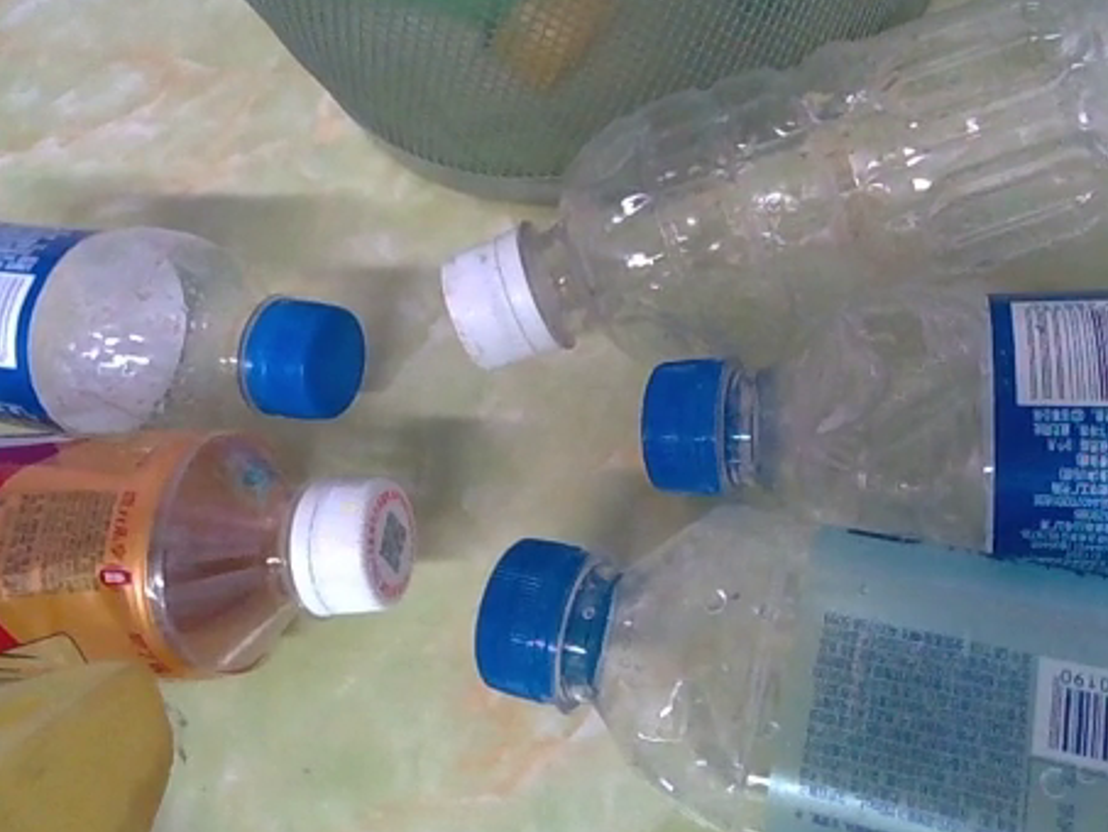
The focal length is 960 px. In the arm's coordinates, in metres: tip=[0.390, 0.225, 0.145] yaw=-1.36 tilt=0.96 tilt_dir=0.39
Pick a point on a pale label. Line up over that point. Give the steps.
Pale label: at (884, 696)
Where the gripper would land: (752, 759)
Offset right in the image: about 0.022 m
Offset up in the image: about 0.009 m
Image right, in the arm's axes = (cos(yaw), sin(yaw)) = (cos(-1.36), sin(-1.36)) = (0.209, -0.978)
Image up, in the arm's axes = (-sin(yaw), cos(yaw)) = (0.978, 0.209)
Move = offset right * image right + offset up * image up = 0.022 * (0.209, -0.978) + 0.009 * (0.978, 0.209) = (0.013, -0.020) m
Goal = tip + move = (0.390, 0.225) + (0.013, -0.020) = (0.403, 0.205) m
Distance to move = sqrt(0.013^2 + (-0.020)^2) = 0.024 m
Lined up before moving (within 0.02 m)? 0.024 >= 0.02, so no
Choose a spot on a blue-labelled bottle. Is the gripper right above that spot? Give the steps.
Blue-labelled bottle: at (1055, 427)
Where the gripper would land: (752, 759)
Offset right in the image: about 0.058 m
Offset up in the image: about 0.050 m
Image right, in the arm's axes = (cos(yaw), sin(yaw)) = (cos(-1.36), sin(-1.36)) = (0.209, -0.978)
Image up, in the arm's axes = (-sin(yaw), cos(yaw)) = (0.978, 0.209)
Move = offset right * image right + offset up * image up = 0.058 * (0.209, -0.978) + 0.050 * (0.978, 0.209) = (0.061, -0.046) m
Goal = tip + move = (0.390, 0.225) + (0.061, -0.046) = (0.451, 0.179) m
Distance to move = sqrt(0.061^2 + (-0.046)^2) = 0.076 m
Lined up (within 0.02 m)? 0.076 >= 0.02, so no
